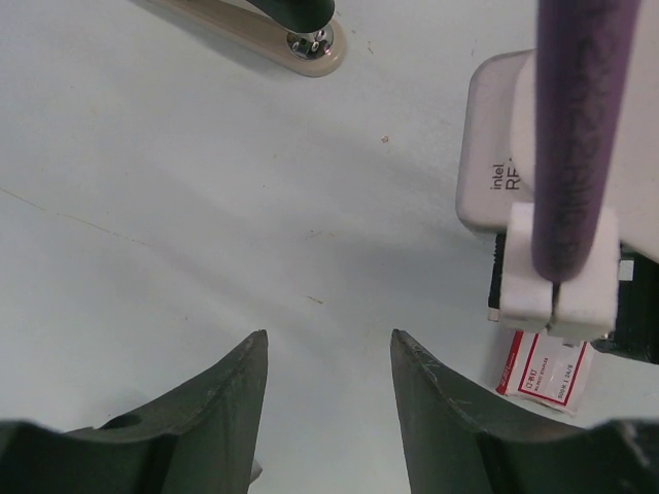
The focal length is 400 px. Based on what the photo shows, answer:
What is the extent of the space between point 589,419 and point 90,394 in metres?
0.292

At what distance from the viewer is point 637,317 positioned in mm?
102

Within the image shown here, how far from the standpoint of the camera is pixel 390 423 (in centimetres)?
23.0

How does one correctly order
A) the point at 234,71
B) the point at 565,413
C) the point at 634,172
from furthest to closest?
1. the point at 234,71
2. the point at 565,413
3. the point at 634,172

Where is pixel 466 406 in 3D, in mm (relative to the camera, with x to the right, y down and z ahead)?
(27, 32, 82)

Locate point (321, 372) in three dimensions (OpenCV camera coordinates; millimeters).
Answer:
(-7, 71, 234)

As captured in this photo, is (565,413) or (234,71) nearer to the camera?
(565,413)

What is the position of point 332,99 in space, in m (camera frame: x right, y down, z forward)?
(-0.001, -0.089, 0.237)

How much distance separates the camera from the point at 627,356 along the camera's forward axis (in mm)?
107

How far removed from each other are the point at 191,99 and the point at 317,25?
9.2 centimetres

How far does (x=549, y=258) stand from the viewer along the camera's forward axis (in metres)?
0.066

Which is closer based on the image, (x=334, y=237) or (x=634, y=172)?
(x=634, y=172)

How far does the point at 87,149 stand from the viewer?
247mm

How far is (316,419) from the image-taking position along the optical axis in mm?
233

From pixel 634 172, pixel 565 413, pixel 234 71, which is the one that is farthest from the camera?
pixel 234 71

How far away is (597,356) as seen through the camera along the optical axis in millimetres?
223

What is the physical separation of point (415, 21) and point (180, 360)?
0.801 ft

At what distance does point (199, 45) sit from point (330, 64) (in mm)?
82

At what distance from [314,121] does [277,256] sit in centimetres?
8.3

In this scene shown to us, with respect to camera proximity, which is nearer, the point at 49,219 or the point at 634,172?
the point at 634,172

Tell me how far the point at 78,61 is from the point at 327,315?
0.221m

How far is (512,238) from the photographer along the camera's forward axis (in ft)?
0.233

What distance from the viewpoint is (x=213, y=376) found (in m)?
0.097
